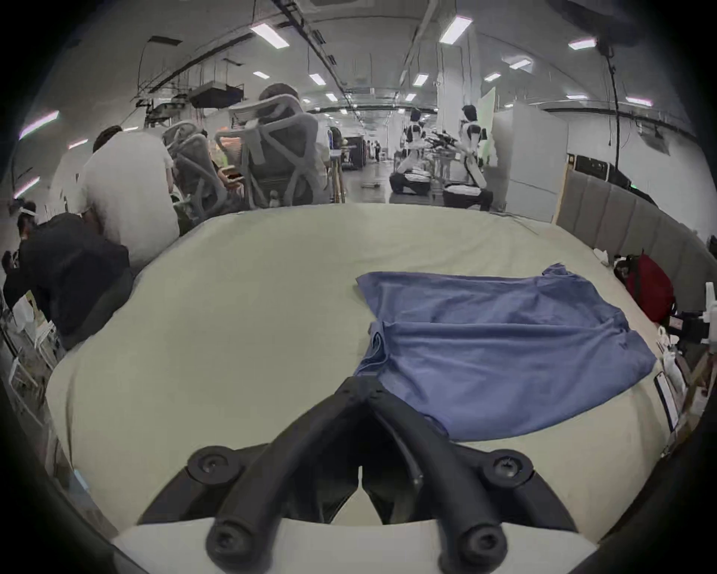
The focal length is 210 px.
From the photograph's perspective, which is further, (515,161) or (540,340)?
(515,161)

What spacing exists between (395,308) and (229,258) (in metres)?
0.48

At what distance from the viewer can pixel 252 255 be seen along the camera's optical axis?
0.53m

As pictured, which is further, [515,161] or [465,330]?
[515,161]

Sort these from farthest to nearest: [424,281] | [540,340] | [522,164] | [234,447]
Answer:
[522,164] → [424,281] → [540,340] → [234,447]

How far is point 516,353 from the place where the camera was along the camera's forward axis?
10.04 inches

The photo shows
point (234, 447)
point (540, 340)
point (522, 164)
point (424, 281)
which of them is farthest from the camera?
point (522, 164)

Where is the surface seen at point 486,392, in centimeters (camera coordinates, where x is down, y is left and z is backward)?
(13.2, -16.1, -21.7)

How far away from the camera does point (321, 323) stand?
0.34 meters

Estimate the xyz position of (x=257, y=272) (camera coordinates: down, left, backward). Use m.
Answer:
(-0.035, 0.238, -0.464)

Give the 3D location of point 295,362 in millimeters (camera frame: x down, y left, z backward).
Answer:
(106, 90, -280)

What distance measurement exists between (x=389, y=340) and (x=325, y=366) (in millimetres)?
97

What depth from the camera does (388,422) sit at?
0.07 m

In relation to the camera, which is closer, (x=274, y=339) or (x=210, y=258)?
(x=274, y=339)

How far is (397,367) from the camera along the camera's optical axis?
0.26 m

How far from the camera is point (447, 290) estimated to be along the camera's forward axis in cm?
39.2

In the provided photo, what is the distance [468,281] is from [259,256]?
0.52 m

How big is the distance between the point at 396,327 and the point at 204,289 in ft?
1.45

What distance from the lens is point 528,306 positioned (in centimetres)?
33.4

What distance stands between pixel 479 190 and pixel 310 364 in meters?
3.17

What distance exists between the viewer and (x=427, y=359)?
26.8 centimetres

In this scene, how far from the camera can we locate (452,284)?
40.2cm

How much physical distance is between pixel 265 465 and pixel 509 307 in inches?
16.64
